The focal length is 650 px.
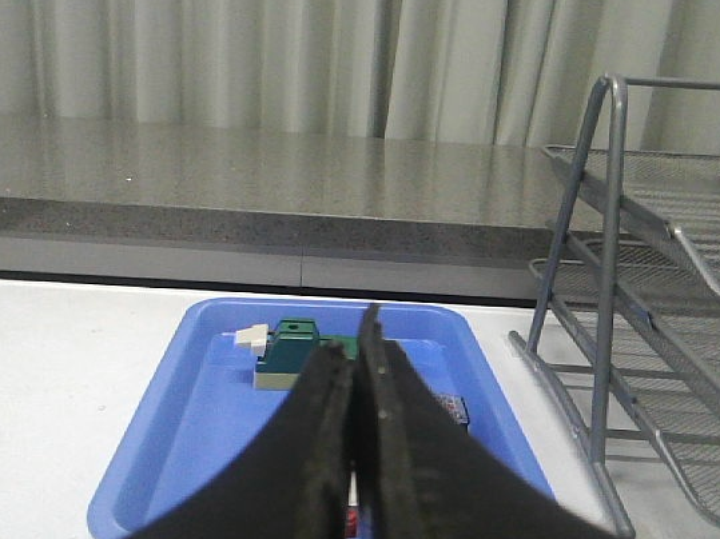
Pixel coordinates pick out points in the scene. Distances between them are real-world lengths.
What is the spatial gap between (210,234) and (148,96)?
64.6 centimetres

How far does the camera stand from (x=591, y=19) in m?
1.273

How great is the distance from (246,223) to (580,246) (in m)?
0.357

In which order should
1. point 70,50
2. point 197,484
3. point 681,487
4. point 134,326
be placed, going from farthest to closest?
point 70,50 → point 134,326 → point 197,484 → point 681,487

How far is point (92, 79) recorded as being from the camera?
124.5 centimetres

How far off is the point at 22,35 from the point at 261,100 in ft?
1.513

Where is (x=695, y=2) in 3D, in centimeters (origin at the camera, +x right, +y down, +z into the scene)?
(66.1, -52.9, 128.4)

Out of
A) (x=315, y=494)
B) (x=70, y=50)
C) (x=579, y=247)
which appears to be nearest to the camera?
(x=315, y=494)

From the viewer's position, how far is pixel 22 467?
0.439m

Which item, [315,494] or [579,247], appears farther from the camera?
[579,247]

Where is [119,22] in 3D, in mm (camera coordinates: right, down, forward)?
(-454, -468, 1220)

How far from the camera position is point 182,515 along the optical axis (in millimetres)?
69

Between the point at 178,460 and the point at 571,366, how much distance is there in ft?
1.121

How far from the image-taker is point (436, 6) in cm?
121.2

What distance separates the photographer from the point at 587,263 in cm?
50.0

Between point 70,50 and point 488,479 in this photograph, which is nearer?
point 488,479

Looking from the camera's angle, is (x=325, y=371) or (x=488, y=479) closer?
(x=488, y=479)

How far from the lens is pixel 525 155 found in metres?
1.196

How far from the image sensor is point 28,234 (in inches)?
28.08

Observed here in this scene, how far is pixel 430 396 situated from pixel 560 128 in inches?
53.09

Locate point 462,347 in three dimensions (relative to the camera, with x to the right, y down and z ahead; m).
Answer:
(0.092, 0.069, 0.589)

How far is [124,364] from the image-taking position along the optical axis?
1.880 ft

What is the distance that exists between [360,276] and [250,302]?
15.0cm
